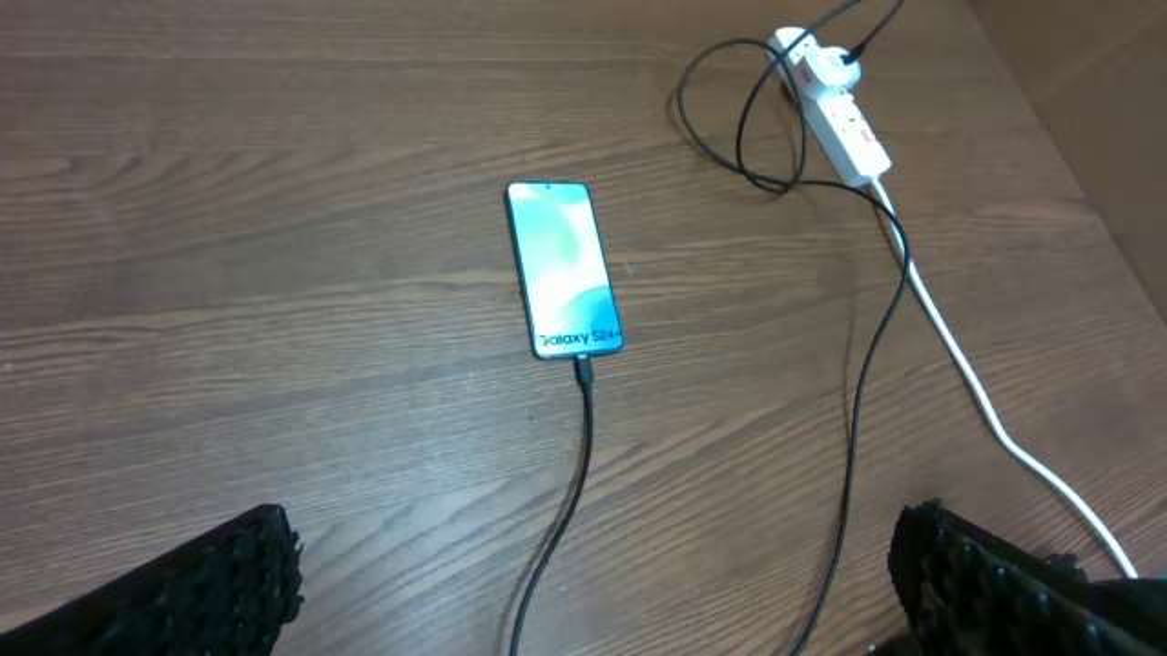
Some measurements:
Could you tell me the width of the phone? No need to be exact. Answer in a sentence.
I'd say 7 cm.

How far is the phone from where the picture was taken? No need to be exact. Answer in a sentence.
That's 48 cm.

